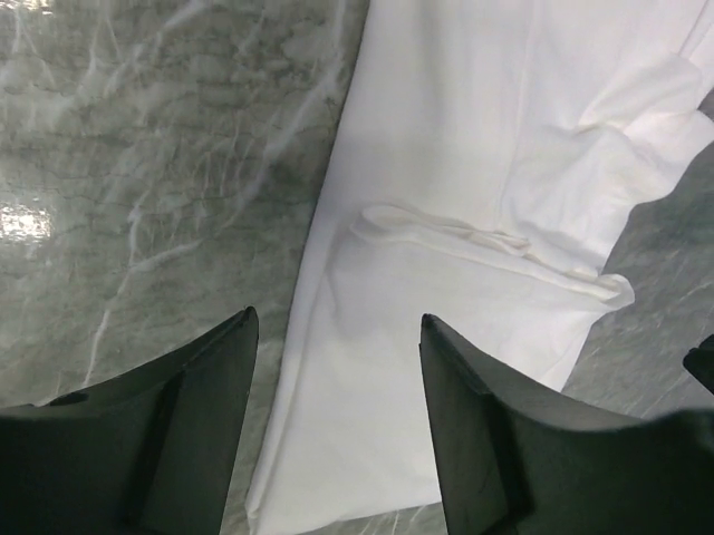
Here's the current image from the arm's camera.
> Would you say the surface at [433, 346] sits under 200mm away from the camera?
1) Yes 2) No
1
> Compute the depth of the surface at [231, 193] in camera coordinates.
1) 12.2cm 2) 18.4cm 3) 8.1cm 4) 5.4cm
2
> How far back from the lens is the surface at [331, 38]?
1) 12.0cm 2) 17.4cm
2
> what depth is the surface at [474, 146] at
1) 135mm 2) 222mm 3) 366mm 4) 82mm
2
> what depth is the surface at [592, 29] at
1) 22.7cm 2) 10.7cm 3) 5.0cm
1
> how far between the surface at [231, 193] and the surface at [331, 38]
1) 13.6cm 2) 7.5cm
2
